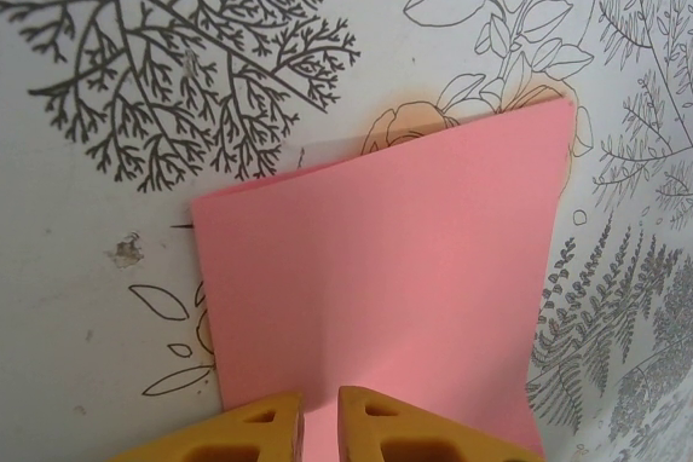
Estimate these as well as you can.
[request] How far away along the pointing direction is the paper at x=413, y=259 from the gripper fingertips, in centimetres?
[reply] Around 1.7cm.
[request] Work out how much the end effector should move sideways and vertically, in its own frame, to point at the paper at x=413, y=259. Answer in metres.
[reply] Right 0.019m and up 0.025m.
